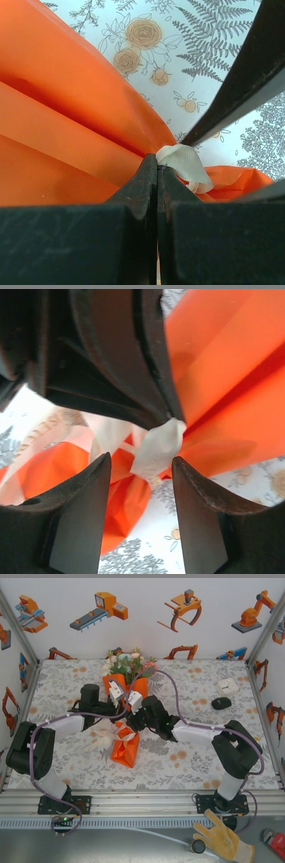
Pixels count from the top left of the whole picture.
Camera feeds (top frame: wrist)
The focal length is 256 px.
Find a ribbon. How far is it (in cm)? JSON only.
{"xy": [185, 164], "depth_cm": 13.4}
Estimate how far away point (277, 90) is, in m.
0.122
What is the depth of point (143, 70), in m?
0.270
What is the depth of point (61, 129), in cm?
13.5
